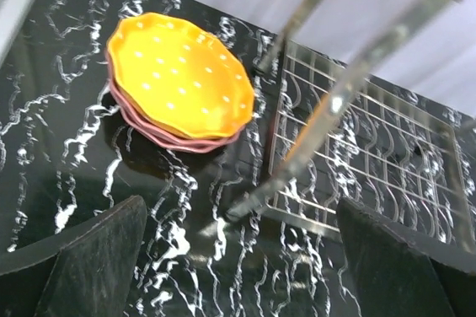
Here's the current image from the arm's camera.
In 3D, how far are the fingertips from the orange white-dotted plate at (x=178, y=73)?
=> 32.0 cm
